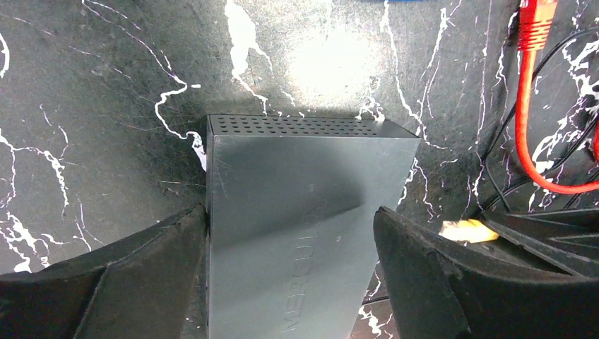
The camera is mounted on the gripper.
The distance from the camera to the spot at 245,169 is 5 in.
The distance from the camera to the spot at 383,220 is 5 in.
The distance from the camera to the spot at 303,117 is 6 in.
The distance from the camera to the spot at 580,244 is 7 in.
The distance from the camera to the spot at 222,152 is 5 in.
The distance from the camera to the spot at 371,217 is 7 in.
